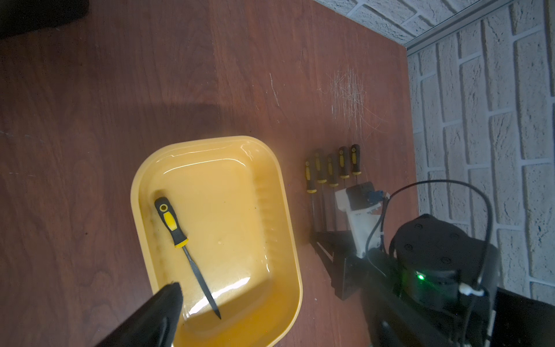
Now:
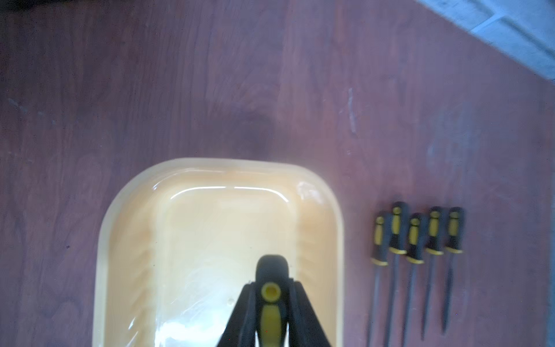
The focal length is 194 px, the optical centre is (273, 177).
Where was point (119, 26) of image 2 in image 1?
[72, 50]
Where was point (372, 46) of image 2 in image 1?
[280, 38]
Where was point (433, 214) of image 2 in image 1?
[340, 152]
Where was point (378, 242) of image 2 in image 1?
[308, 178]
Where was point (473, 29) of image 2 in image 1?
[348, 14]
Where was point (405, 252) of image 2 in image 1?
[326, 180]
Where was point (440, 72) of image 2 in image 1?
[330, 50]
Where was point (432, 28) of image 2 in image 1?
[320, 17]
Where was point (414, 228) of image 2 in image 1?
[330, 164]
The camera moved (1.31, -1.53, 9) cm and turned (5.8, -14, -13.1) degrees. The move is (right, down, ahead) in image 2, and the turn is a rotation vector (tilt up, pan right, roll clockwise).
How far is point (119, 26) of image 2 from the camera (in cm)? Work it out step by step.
Same point in image 1: (72, 50)
Lens distortion: small, but non-square pixels can throw off triangulation
Depth ≈ 17.7 cm
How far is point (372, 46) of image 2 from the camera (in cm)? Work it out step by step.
Same point in image 1: (280, 38)
Lens distortion: small, but non-square pixels can throw off triangulation
Depth ≈ 26.1 cm
